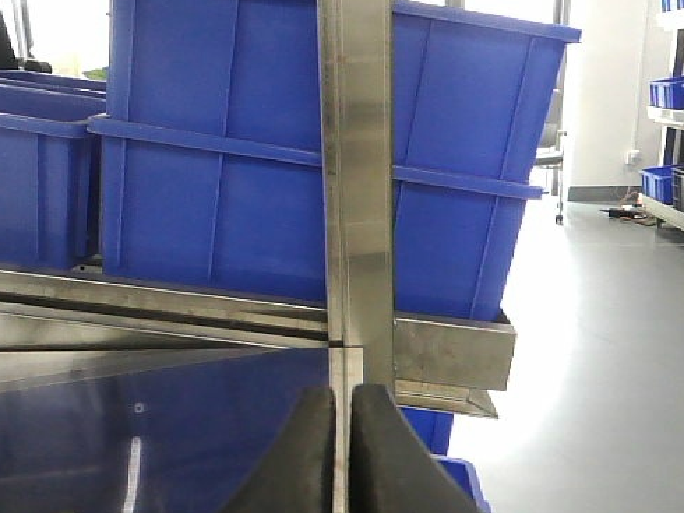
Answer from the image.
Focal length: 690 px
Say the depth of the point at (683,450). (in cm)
210.7 cm
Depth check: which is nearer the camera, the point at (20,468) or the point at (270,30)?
the point at (20,468)
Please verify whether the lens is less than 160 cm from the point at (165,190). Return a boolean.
true
